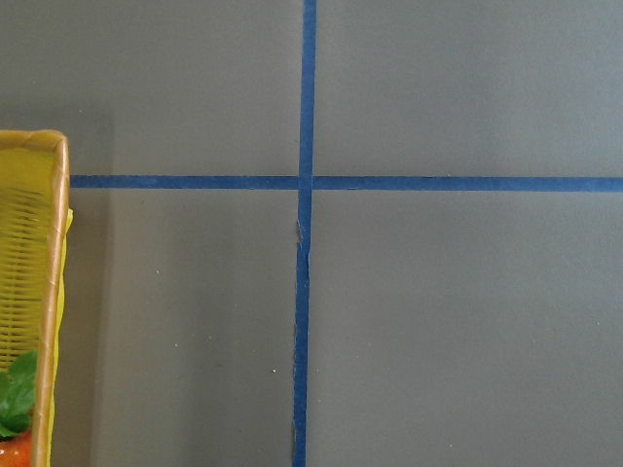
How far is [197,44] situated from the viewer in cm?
34.8

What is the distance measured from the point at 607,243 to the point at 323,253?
201 mm

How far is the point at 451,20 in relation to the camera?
33.1cm

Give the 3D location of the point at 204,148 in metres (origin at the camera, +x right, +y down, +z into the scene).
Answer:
(-0.083, -0.064, 0.345)

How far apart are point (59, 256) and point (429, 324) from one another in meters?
0.255

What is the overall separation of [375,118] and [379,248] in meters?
0.097

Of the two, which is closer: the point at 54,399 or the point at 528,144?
the point at 528,144

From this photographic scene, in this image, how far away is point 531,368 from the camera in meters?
0.320

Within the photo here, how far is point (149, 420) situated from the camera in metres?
0.341

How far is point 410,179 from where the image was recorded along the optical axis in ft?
1.087

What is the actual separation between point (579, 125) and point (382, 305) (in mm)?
191

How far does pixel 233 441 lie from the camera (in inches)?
13.23

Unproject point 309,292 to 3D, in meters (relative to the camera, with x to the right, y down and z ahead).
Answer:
(-0.003, 0.045, 0.335)

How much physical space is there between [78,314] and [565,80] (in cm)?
40.3

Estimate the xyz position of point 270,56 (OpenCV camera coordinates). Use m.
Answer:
(-0.032, -0.134, 0.343)

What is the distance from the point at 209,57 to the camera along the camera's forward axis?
0.347 m

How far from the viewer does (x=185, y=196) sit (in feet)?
1.132

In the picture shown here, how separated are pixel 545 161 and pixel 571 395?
167 mm

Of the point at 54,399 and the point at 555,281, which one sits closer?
the point at 555,281

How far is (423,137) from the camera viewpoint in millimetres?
331
